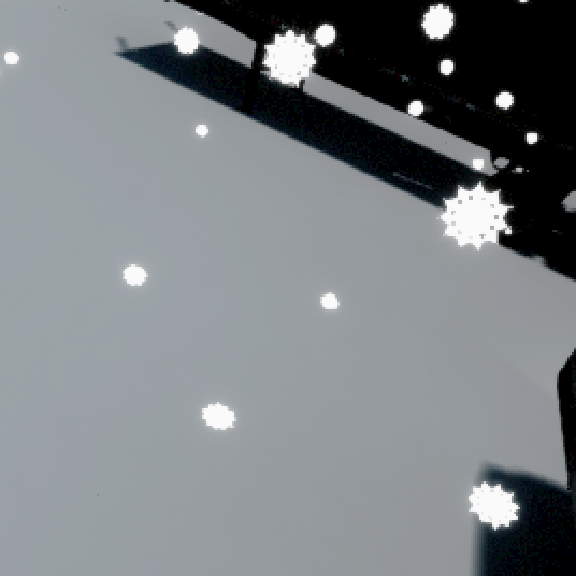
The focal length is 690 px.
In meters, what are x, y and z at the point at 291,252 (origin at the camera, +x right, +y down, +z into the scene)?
(0.02, -0.37, 8.25)

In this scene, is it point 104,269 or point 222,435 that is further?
point 104,269

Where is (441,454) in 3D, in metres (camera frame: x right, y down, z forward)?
(1.35, 1.49, 6.02)

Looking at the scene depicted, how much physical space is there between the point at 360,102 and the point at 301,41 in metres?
11.6

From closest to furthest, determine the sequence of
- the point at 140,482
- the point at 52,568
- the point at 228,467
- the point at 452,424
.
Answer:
1. the point at 52,568
2. the point at 140,482
3. the point at 228,467
4. the point at 452,424

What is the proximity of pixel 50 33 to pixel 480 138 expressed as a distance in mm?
7378

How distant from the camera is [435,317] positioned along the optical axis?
794 cm

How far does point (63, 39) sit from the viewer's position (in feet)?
39.7

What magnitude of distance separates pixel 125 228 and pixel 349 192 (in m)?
3.68

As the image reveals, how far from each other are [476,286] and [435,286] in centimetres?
63

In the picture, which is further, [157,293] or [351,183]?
[351,183]

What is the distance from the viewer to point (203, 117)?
10965 millimetres

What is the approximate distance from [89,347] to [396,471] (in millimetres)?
2843

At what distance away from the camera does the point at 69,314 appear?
619cm

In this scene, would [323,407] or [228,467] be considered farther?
[323,407]

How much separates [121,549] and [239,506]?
3.13 feet

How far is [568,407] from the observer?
4.83m

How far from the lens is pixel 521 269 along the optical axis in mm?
9569

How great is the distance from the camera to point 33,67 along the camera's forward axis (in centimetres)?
1074

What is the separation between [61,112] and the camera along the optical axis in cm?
968

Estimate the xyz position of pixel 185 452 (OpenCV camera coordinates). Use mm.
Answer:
(-795, 1292, 5186)

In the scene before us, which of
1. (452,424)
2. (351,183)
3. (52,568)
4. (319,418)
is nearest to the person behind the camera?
(52,568)

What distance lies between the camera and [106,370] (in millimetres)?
5709
